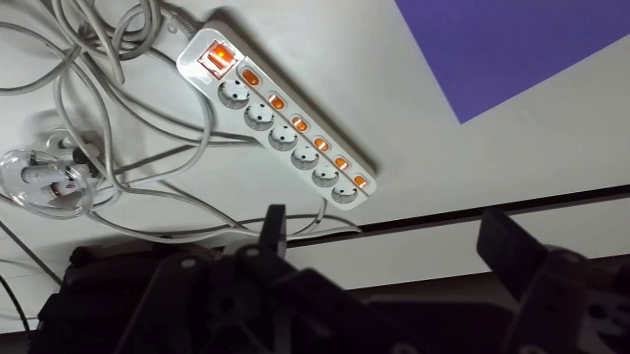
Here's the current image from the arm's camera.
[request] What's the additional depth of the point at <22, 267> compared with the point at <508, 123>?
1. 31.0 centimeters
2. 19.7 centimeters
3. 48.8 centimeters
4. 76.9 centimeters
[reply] 2
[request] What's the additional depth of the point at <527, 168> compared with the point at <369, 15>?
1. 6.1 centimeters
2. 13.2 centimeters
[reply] 2
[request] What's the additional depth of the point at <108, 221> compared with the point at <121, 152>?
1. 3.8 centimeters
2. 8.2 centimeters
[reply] 2
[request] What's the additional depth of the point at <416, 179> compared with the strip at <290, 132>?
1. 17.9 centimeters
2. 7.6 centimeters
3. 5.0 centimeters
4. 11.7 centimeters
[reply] 2
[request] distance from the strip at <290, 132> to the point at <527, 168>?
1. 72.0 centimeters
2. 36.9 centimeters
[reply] 2
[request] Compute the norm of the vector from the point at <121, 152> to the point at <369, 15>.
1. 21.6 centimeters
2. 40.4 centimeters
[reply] 2
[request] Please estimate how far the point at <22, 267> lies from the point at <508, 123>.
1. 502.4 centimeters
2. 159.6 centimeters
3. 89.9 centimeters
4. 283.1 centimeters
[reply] 3
